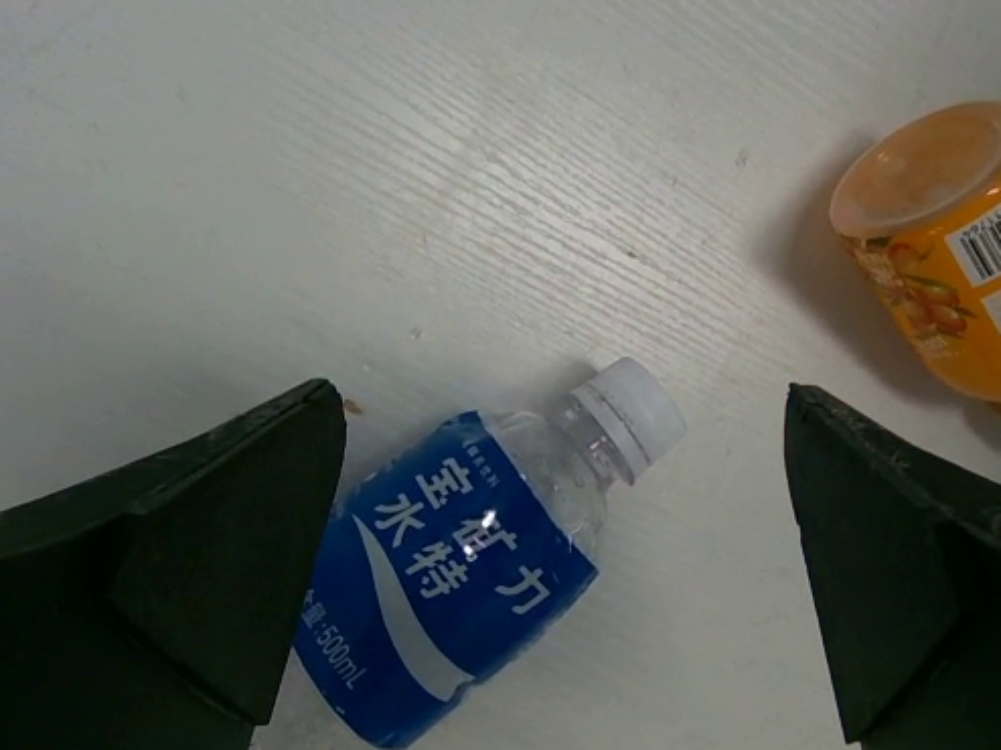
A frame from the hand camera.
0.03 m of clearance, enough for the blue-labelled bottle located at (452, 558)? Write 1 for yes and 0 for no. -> 0
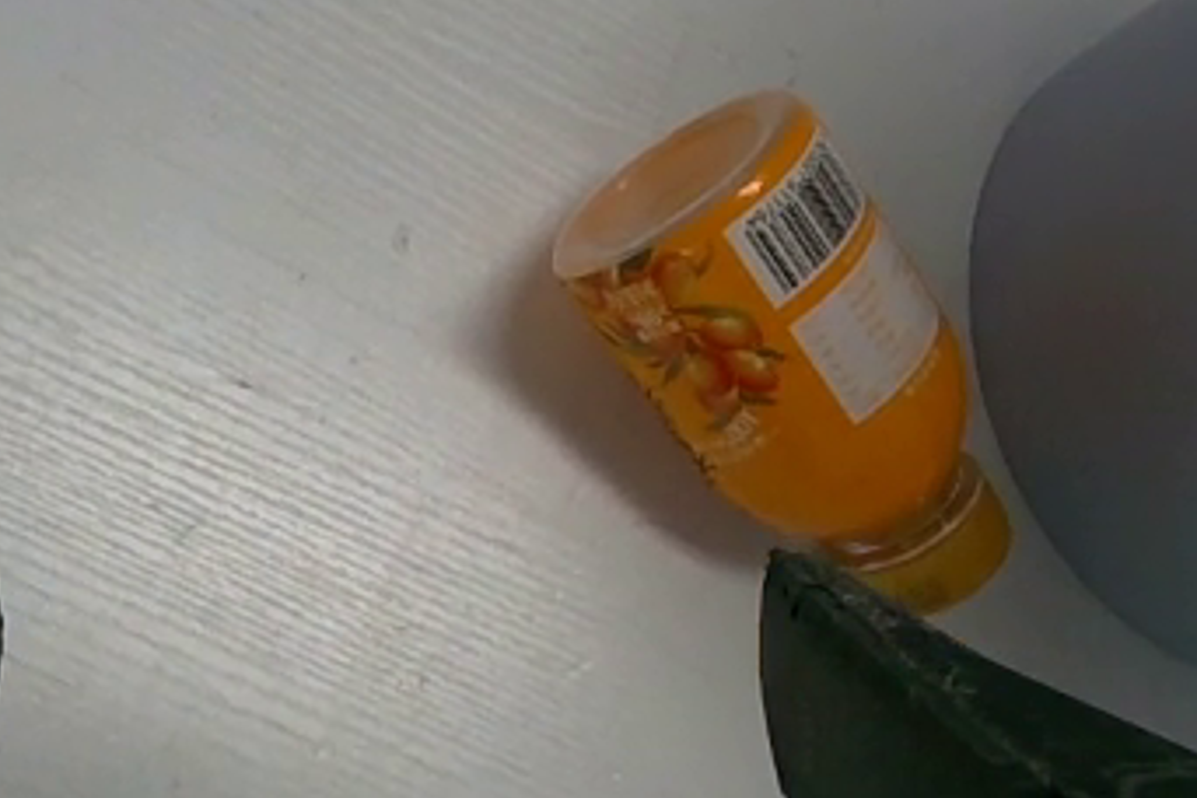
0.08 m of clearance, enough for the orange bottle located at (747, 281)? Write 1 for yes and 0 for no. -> 1
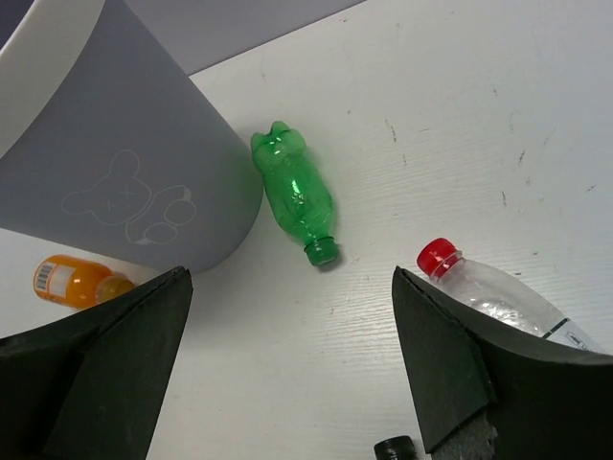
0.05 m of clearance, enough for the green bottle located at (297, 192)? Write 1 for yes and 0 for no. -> 0
